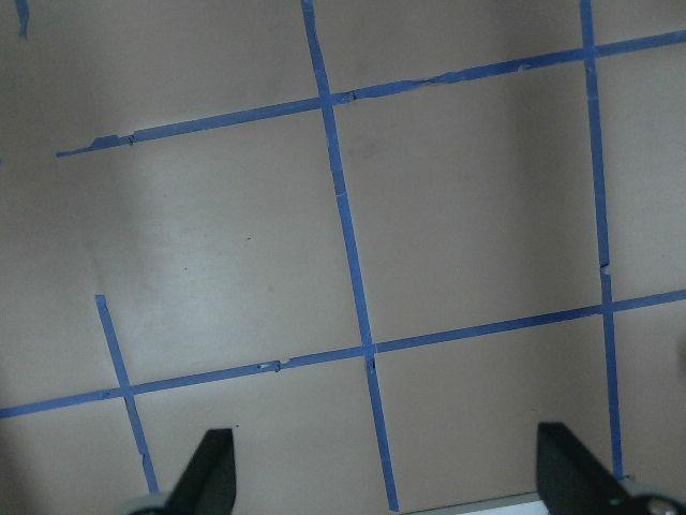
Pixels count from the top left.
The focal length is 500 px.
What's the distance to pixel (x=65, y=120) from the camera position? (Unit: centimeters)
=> 45 centimeters.
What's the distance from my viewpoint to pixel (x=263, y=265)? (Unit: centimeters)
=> 48 centimeters.
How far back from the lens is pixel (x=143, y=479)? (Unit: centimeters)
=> 52 centimeters.
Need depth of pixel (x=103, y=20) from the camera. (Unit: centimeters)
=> 43 centimeters.
